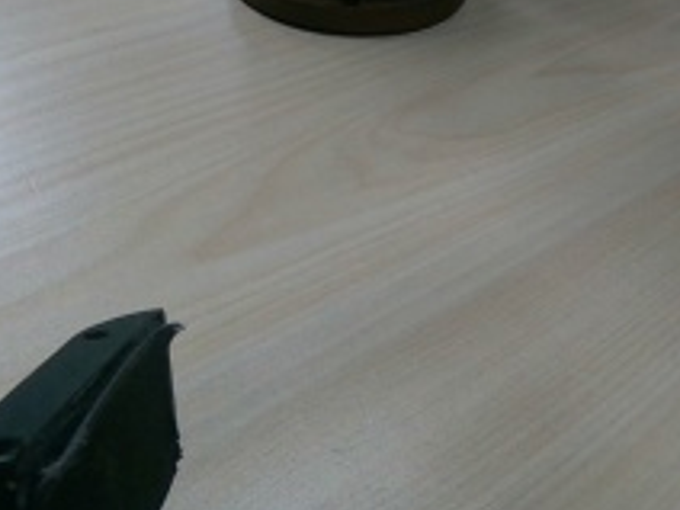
[request] Am I right that the spot at pixel (322, 277) is closer to the camera than the spot at pixel (399, 392), or not?
A. No
B. Yes
[reply] A
[request] Hey, which is nearer the camera, the spot at pixel (655, 447) or the spot at pixel (588, 120)?
A. the spot at pixel (655, 447)
B. the spot at pixel (588, 120)
[reply] A
[request] How much distance separates the camera from the spot at pixel (598, 508)?
A. 14.5cm
B. 67.2cm
C. 6.8cm
D. 31.2cm
[reply] A
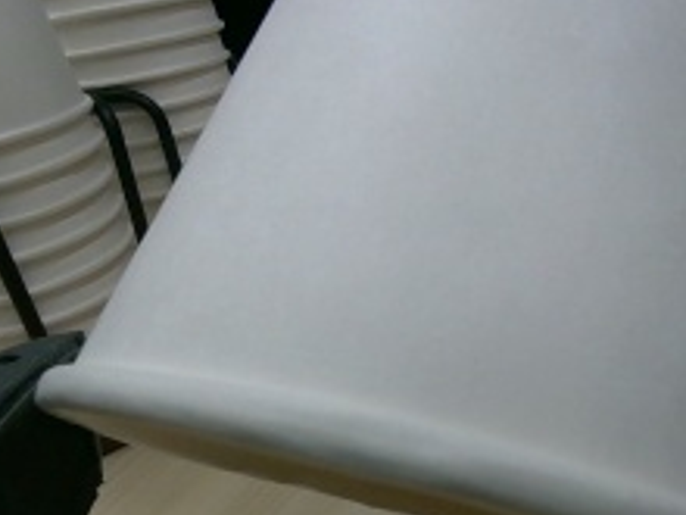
[request] Am I right that the spot at pixel (572, 20) is closer to the camera than the spot at pixel (57, 70), or not?
A. Yes
B. No
[reply] A
[request] Hey, which is nearer the camera, the spot at pixel (222, 51) or the spot at pixel (484, 29)?
A. the spot at pixel (484, 29)
B. the spot at pixel (222, 51)
[reply] A
[request] How much distance separates the camera from the spot at pixel (126, 210)?
A. 6.1cm
B. 13.4cm
C. 29.5cm
D. 2.8cm
[reply] C
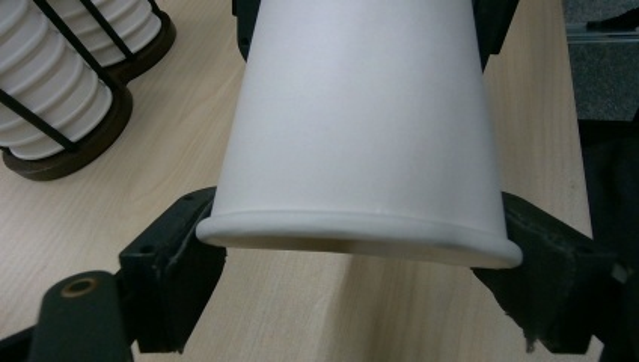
[request] Am I right that the spot at pixel (434, 308) is closer to the camera than the spot at pixel (67, 258), or not?
A. No
B. Yes
[reply] B
[request] Hey, which is nearer the camera, the spot at pixel (252, 222) or the spot at pixel (51, 70)?
A. the spot at pixel (51, 70)
B. the spot at pixel (252, 222)
[reply] B
[request] How much distance separates the camera from the spot at pixel (354, 272)?
A. 16.2cm
B. 25.6cm
[reply] A
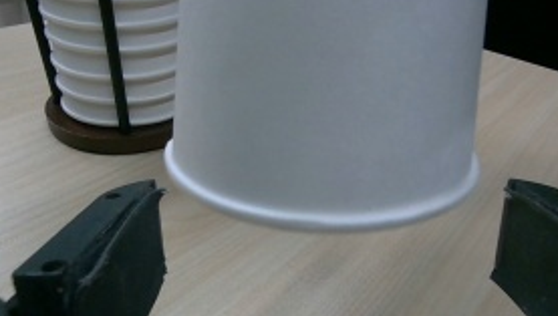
[request] Am I right that the spot at pixel (97, 37) is closer to the camera than the spot at pixel (208, 57), or not?
A. No
B. Yes
[reply] A
[request] Hey, which is nearer the camera, the spot at pixel (79, 29) or the spot at pixel (339, 97)?
A. the spot at pixel (79, 29)
B. the spot at pixel (339, 97)
[reply] B
[request] How much distance separates the camera from the spot at pixel (405, 250)?
A. 21.9cm
B. 10.2cm
[reply] A
